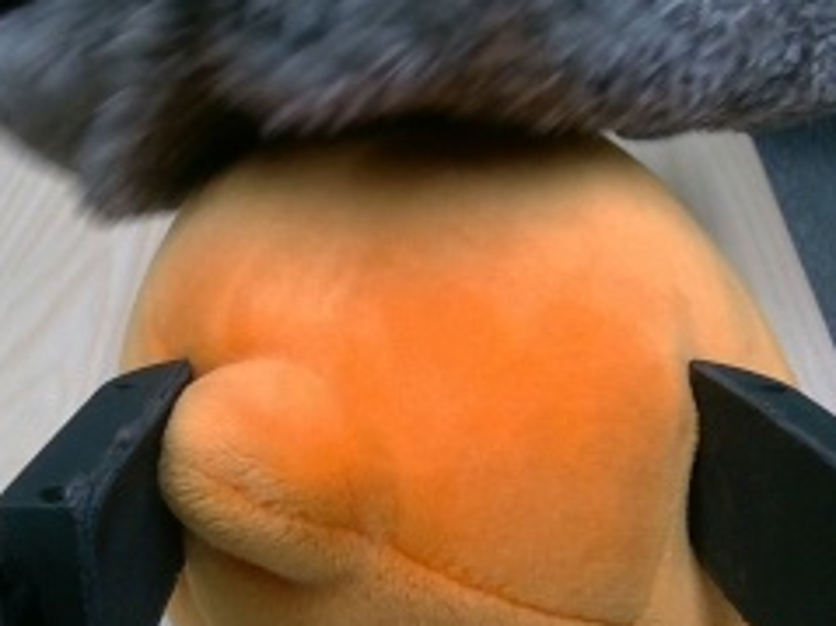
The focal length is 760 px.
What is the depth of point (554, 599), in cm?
7.7
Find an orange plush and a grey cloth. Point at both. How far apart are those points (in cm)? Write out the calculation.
Orange plush: at (438, 295), depth ≈ 8.4 cm
Grey cloth: at (208, 47), depth ≈ 9.8 cm
Difference in the image plane ≈ 4.4 cm
Depth difference = 9.8 - 8.4 = 1.4 cm
Straight-line distance = √(difference in the image plane² + depth difference²) = √(4.4² + 1.4²) = 4.6 cm
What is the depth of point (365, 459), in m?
0.078
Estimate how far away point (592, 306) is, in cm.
8.4
